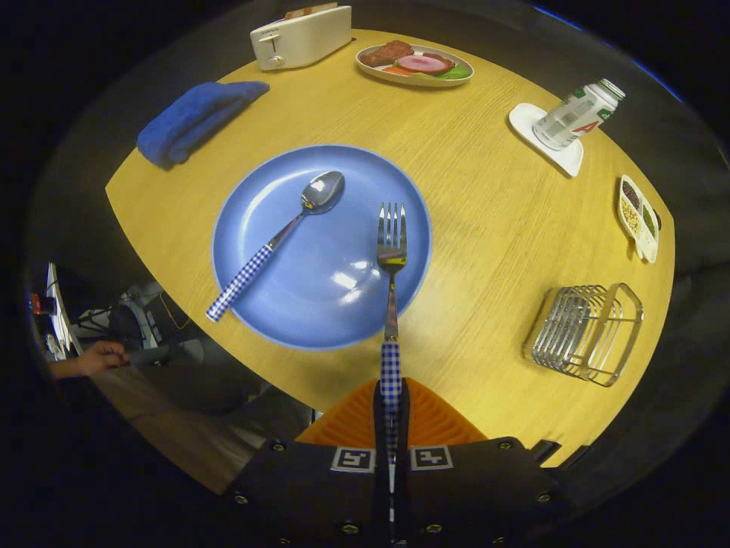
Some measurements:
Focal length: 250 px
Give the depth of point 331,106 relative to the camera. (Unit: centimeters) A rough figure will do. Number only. 27
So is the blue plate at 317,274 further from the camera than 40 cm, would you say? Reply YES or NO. NO
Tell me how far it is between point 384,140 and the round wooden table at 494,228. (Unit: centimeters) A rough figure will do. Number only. 18
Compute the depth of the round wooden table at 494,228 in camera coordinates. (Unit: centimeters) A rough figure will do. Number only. 24
